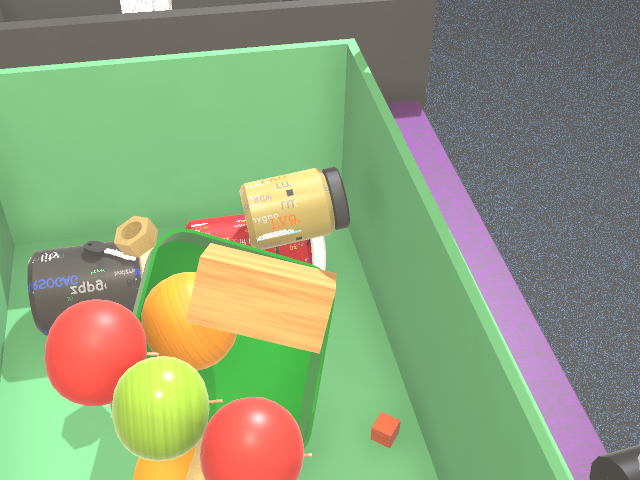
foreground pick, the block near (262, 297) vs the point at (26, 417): the block near (262, 297)
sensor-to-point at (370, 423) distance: 74.2 centimetres
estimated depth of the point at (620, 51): 261.5 centimetres
